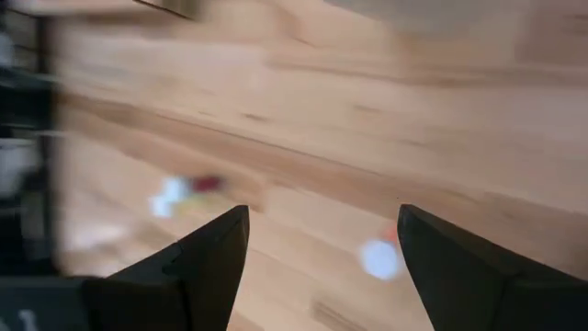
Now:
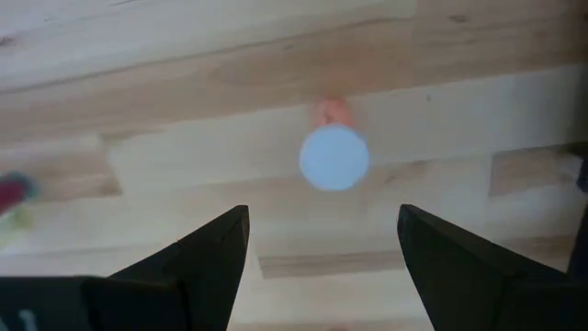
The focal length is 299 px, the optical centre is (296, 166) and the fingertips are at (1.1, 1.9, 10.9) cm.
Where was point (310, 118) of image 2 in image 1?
[387, 229]
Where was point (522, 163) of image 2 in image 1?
out of view
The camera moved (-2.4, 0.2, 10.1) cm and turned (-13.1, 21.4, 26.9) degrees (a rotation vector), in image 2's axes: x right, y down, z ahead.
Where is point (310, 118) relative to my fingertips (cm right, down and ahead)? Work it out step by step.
In image 1: (387, 229)
Lens distortion: small
Corrected for the turn = (387, 229) rotated by (13.1, -21.4, -26.9) degrees = (278, 140)
Shift in x = 278 − 310 = -32 px
Pixels from centre = 278 − 296 = -18 px
Depth = (focal length × move right − pixels from centre × move ahead) ÷ shift = (299 × (-2.4) − (-18) × 10.1) ÷ (-32) = (-717.6 − (-181.8)) ÷ (-32) = -535.8 ÷ (-32) = 16.7 cm
Right of the camera = (x − centre x) × depth ÷ focal length = (310 − 296) × 16.7 ÷ 299 = 0.8 cm
Down from the camera = (y − centre y) × depth ÷ focal length = (118 − 166) × 16.7 ÷ 299 = -2.7 cm
From the fingertips = (right, down, depth) − fingertips = (0.8, -2.7, 16.7) − (1.1, 1.9, 10.9) = (-0.3, -4.6, 5.8) cm
Is that point where the fingertips would close? no
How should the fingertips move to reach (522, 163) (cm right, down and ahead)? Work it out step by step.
In image 1: out of view, so can't triangulate
Depth ≈ 16.5 cm
Right of the camera ≈ 12.7 cm
Down from the camera ≈ -0.2 cm
From the fingertips = (right, down, depth) − fingertips = (12.7, -0.2, 16.5) − (1.1, 1.9, 10.9) = (11.6, -2.1, 5.6) cm
Is that point where the fingertips would close? no
